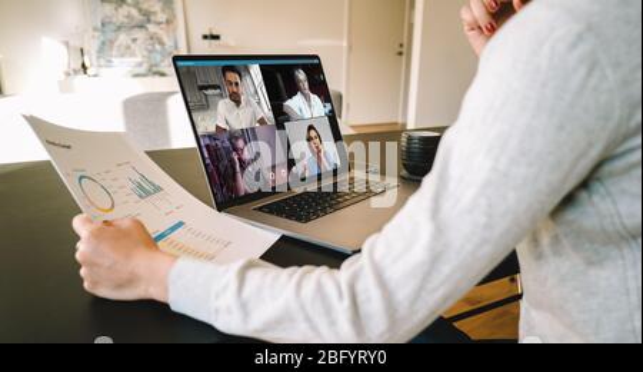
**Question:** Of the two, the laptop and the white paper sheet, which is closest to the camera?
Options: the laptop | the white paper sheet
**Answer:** the white paper sheet

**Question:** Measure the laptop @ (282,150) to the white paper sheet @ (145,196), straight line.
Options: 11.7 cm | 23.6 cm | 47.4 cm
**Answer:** 23.6 cm

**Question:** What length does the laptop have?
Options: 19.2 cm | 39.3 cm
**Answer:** 39.3 cm

